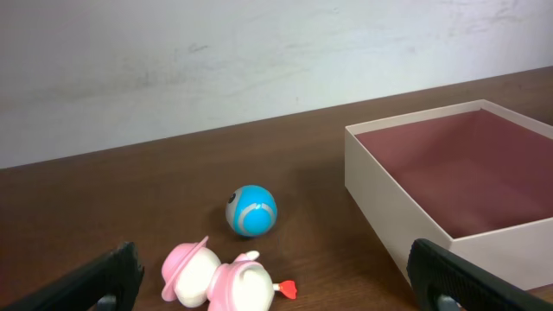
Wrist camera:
Operator: Let's figure out how wide the blue ball at pixel column 252, row 212 is. Report lengths in centimeters. Just the number.
Robot: 5.5
Operator: What distance separates the blue ball at pixel column 252, row 212 from the camera (centimeters)? Just the number.
Robot: 30.3
